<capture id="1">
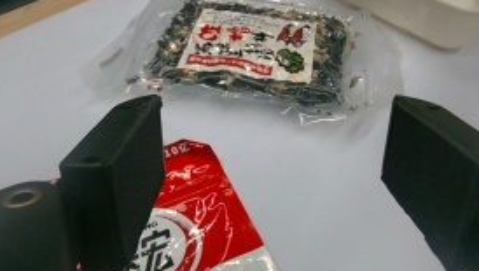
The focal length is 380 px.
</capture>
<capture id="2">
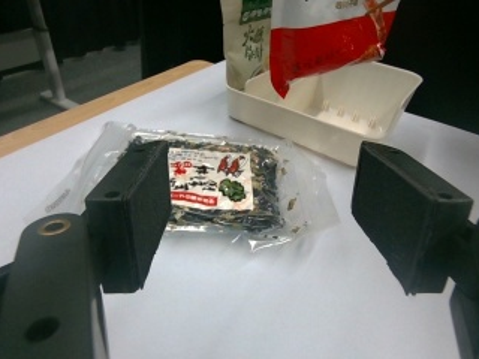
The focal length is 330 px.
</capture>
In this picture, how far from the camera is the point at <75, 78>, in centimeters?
205.3 cm.
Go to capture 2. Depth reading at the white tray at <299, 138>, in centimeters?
41.9 cm.
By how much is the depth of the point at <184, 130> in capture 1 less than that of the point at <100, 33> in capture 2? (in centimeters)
206.0 cm.
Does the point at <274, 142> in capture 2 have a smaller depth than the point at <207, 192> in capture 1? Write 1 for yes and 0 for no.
0
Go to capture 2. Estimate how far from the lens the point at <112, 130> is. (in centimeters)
40.0 cm.
